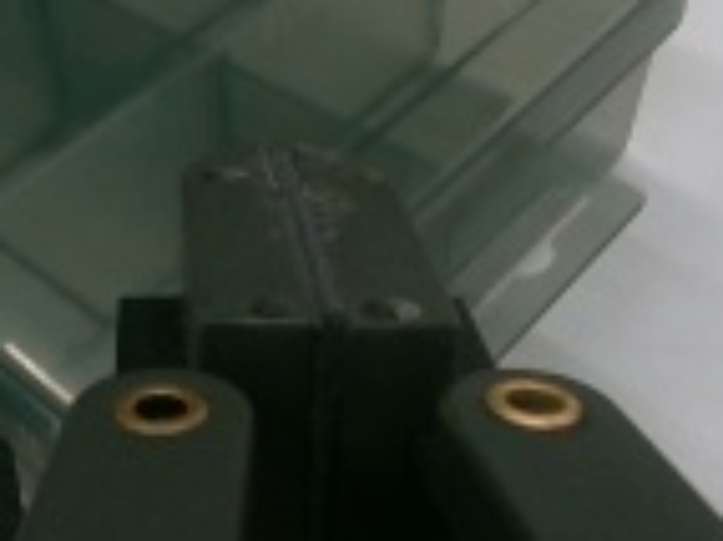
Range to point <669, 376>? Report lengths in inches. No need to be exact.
8 inches
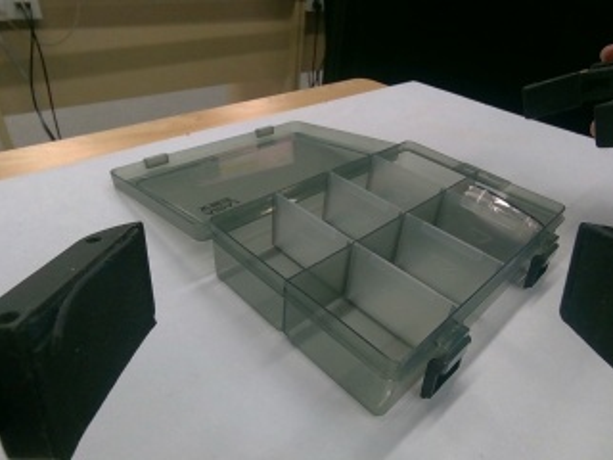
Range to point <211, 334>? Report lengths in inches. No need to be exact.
9 inches
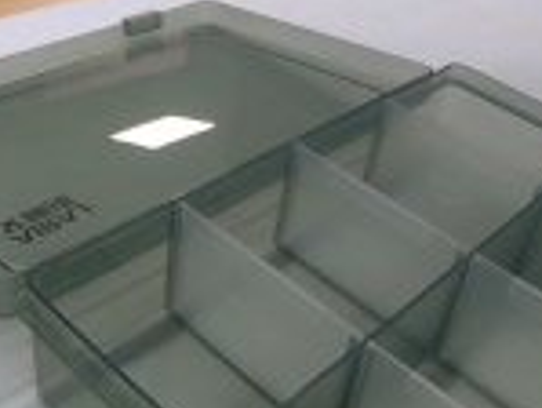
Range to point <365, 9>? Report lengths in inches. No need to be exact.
17 inches
